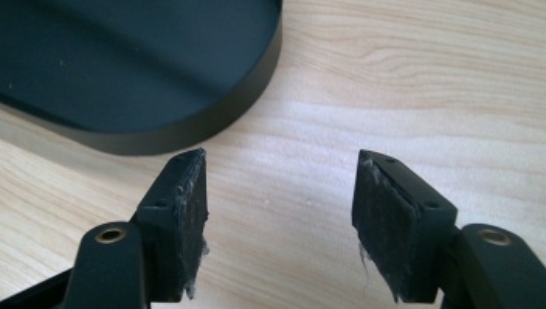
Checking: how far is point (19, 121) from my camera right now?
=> 7.1 inches
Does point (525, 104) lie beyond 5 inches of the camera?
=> yes
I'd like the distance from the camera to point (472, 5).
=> 8.0 inches
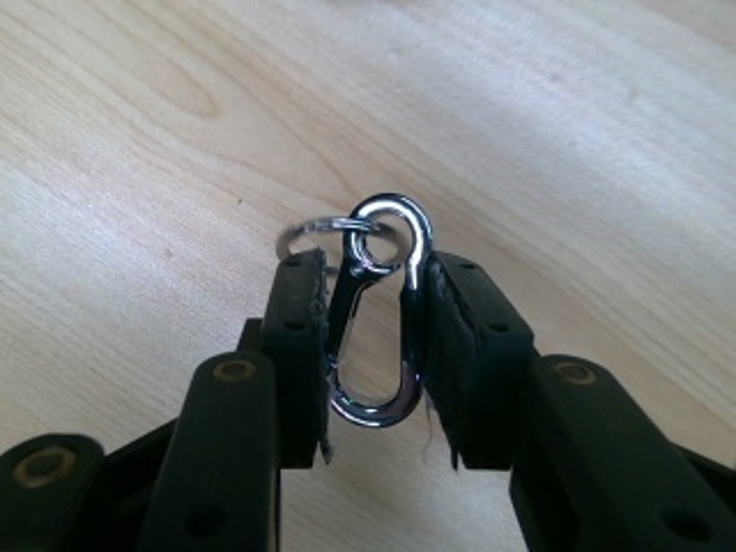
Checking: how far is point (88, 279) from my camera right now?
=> 5.4 inches
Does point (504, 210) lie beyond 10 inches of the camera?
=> no
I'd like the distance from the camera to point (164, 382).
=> 5.5 inches
